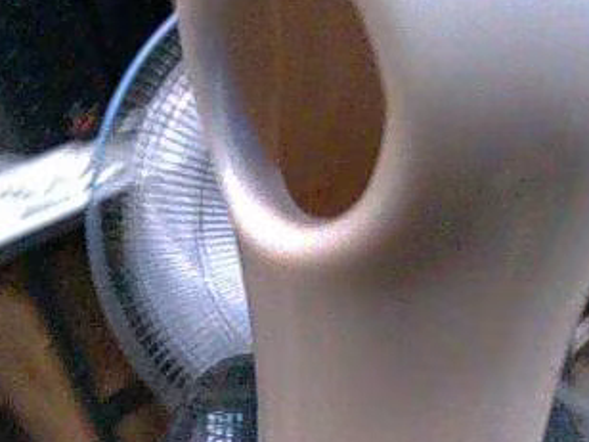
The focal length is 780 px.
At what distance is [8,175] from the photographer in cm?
89.4

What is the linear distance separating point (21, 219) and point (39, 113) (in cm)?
28.2

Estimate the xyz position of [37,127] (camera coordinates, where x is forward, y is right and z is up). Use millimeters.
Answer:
(965, -315, 112)

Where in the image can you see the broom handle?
(423, 274)

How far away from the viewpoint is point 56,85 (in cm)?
97.4

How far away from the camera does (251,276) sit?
0.058 m

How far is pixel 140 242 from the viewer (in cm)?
68.6

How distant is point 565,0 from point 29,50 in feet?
3.210

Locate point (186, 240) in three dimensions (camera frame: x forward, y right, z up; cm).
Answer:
(68.1, -9.5, -1.8)

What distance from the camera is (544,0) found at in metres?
0.048

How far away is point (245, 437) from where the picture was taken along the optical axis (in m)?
0.067

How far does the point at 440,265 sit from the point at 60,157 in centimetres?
90.9

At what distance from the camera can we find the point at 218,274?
677mm

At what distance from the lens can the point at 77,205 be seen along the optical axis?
71.6 centimetres
